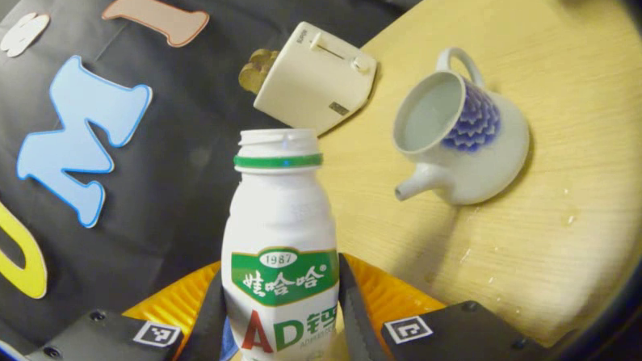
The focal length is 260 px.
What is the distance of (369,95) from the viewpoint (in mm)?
403

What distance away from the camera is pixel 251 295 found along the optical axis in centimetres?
10.0

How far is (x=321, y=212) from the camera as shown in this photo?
10.9 centimetres

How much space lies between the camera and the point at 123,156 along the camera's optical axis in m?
0.42

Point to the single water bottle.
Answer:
[281, 257]

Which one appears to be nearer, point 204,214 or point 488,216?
point 488,216

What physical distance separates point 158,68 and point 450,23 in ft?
1.87

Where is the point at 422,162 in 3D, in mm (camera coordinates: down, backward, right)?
(-9, -132, 55)

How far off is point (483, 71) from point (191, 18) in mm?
622

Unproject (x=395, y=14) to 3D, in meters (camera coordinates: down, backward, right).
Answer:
(-0.477, -0.525, 0.219)

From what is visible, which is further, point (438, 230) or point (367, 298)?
point (438, 230)

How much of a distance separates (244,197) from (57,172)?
0.60 metres

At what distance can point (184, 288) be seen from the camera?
10.1cm

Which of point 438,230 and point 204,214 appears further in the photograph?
point 204,214

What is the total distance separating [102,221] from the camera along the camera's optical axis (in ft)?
1.33

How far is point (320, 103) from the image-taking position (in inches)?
15.62

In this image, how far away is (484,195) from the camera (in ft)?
0.44

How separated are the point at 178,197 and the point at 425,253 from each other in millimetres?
469
